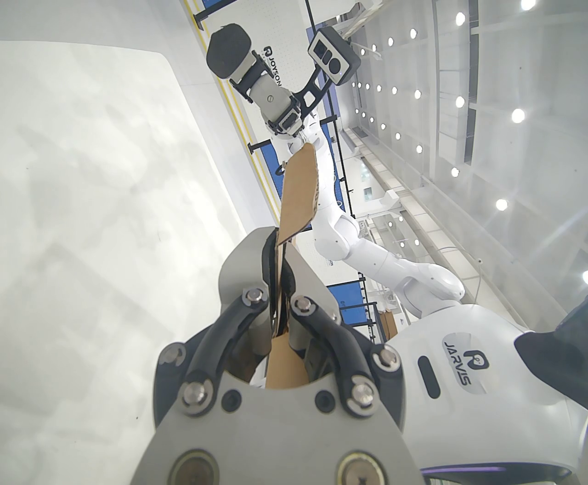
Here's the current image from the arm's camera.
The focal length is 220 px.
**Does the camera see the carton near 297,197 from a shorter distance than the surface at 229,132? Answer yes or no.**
Yes

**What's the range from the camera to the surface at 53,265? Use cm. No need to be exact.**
22 cm

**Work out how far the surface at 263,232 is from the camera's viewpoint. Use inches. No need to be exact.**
5 in

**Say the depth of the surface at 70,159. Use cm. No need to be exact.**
26 cm

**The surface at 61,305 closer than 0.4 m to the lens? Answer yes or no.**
Yes

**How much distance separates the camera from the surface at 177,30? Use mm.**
1794 mm

